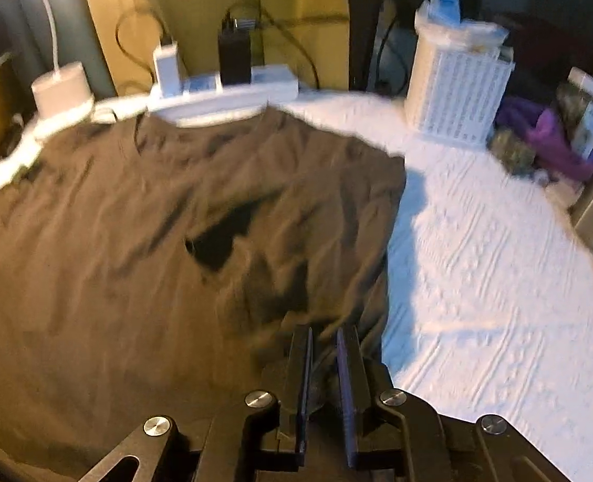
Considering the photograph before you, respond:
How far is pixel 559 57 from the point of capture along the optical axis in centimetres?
26.2

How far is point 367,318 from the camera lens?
0.596 ft

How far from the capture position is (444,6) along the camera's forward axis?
23.0 centimetres

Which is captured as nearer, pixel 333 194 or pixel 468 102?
pixel 333 194

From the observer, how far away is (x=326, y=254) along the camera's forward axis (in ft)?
0.722

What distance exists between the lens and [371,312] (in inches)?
7.24

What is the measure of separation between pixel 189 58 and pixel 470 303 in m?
0.423

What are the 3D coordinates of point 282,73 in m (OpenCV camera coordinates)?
(-0.021, -0.218, 0.380)

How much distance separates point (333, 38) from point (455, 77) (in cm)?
15.3

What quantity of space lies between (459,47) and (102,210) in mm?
364

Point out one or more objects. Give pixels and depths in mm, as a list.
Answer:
- basket [457,99]: 286 mm
- T-shirt [116,236]: 235 mm

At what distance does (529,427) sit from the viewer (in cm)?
14.2

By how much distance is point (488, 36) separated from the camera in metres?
0.217

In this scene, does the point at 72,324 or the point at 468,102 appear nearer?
the point at 72,324

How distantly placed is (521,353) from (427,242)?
11.3 centimetres

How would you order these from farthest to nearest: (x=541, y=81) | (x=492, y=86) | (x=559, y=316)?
(x=541, y=81) → (x=492, y=86) → (x=559, y=316)

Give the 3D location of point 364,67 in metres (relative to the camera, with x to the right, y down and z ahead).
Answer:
(0.082, -0.222, 0.364)

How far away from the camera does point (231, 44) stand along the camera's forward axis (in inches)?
12.27
